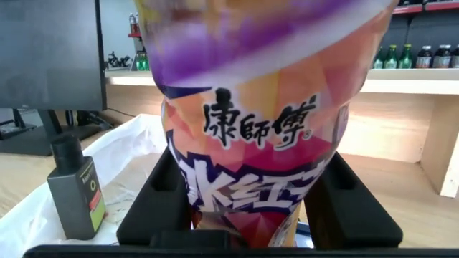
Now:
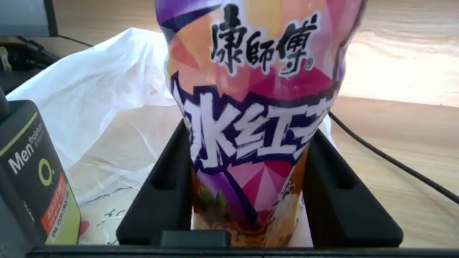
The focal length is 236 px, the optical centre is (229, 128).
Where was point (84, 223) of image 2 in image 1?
[106, 214]
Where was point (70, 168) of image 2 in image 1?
[103, 188]
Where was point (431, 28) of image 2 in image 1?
hidden
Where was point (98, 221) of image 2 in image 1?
[113, 212]
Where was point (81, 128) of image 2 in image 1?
[111, 166]
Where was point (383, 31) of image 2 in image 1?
hidden
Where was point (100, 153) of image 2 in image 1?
[120, 181]
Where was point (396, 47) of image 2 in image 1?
hidden
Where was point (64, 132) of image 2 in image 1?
[103, 168]
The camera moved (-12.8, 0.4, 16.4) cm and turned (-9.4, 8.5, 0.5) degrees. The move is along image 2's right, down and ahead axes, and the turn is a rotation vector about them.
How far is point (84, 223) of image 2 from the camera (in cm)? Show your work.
In image 1: (106, 214)
Lens distortion: small
Without the rotation = (106, 214) rotated by (9.4, -8.5, -0.5) degrees = (65, 179)
Disparity in y = 179 − 223 = -44 px
Pixels from centre = 179 − 128 = 51 px
Depth = (focal length × move down − pixels from centre × move ahead) ÷ disparity = (236 × 0.4 − 51 × 16.4) ÷ (-44) = (94.4 − 836.4) ÷ (-44) = -742 ÷ (-44) = 16.9 cm
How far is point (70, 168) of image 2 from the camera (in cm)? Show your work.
In image 1: (103, 188)
Lens distortion: small
Without the rotation = (103, 188) rotated by (9.4, -8.5, -0.5) degrees = (59, 153)
Disparity in y = 153 − 168 = -15 px
Pixels from centre = 153 − 128 = 25 px
Depth = (focal length × move down − pixels from centre × move ahead) ÷ disparity = (236 × 0.4 − 25 × 16.4) ÷ (-15) = (94.4 − 410) ÷ (-15) = -315.6 ÷ (-15) = 21.0 cm
